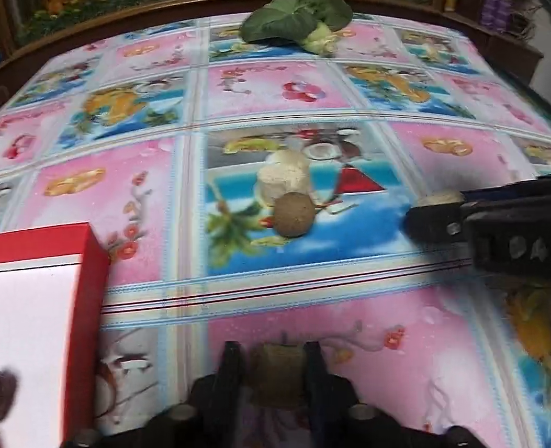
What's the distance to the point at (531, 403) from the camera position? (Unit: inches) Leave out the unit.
3.9

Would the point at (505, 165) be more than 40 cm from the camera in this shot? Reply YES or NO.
NO

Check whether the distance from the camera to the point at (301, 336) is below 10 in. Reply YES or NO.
YES

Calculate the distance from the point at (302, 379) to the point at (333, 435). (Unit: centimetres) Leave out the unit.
3.4

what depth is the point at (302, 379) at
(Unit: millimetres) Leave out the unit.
98

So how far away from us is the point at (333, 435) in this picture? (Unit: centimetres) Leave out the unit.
6.4

